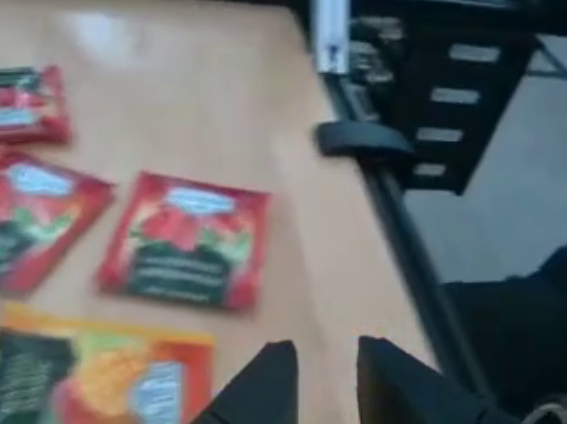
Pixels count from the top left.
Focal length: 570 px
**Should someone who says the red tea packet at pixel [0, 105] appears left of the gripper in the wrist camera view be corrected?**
No.

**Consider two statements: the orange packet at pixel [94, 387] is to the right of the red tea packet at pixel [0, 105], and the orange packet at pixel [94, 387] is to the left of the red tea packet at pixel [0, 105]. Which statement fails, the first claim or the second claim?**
The second claim.

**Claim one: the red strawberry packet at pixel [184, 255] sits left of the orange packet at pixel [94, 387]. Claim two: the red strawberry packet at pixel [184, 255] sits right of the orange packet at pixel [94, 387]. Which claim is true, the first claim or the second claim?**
The second claim.

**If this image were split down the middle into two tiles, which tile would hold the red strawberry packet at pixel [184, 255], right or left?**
Left.

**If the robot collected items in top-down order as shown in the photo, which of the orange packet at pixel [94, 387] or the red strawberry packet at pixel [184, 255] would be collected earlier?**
The red strawberry packet.

